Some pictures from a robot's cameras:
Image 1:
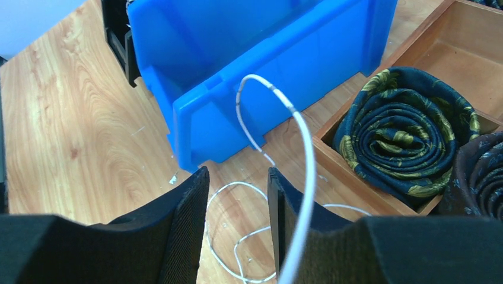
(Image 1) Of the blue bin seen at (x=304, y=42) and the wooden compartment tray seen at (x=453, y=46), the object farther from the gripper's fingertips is the wooden compartment tray.
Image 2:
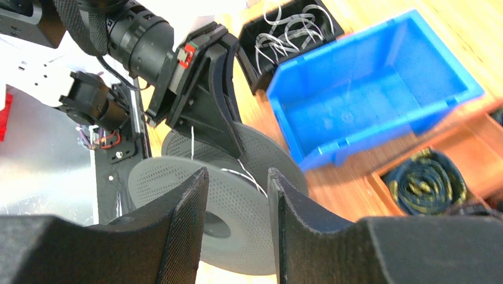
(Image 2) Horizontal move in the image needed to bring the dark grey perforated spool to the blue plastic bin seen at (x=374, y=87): right.
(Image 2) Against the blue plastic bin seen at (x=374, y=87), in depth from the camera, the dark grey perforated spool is closer.
